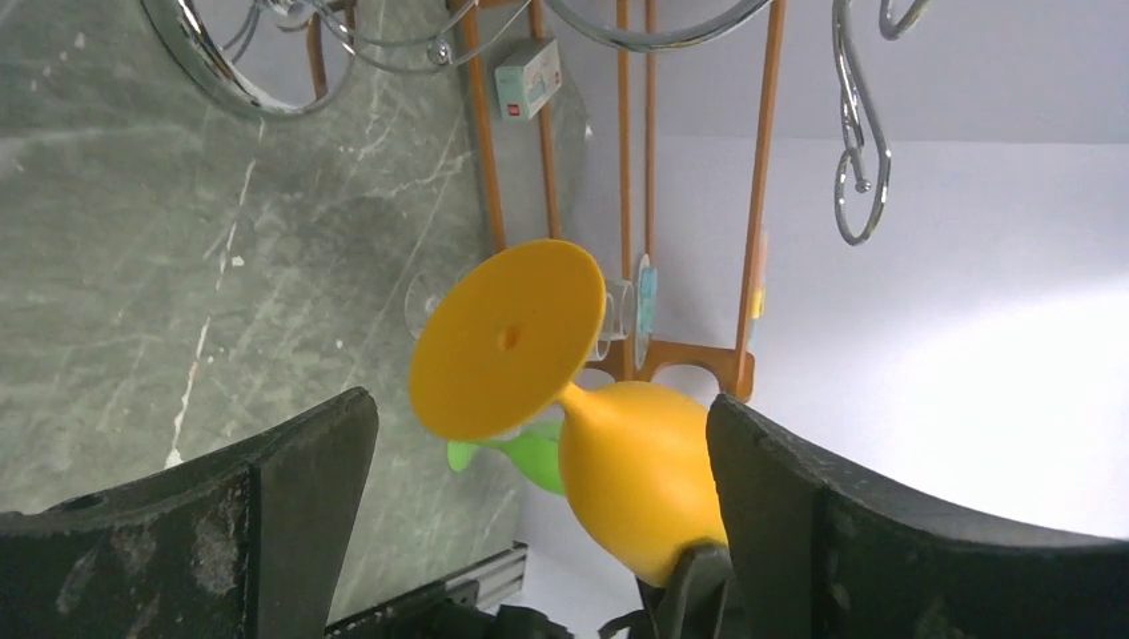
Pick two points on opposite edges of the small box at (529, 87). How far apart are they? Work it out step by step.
True span ≈ 7.6 cm
Edge pixels: (523, 44), (533, 113)
Span in pixels = √((533 − 523)² + (113 − 44)²) = 70 px
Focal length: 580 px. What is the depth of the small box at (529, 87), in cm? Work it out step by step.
Depth = focal length × true span ÷ span in pixels = 580 × 7.6 ÷ 70 = 63.0 cm
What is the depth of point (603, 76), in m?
0.859
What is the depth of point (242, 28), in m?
0.309
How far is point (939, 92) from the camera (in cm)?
76.4
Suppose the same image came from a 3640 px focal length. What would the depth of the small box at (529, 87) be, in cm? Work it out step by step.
Depth = focal length × true span ÷ span in pixels = 3640 × 7.6 ÷ 70 = 395.2 cm
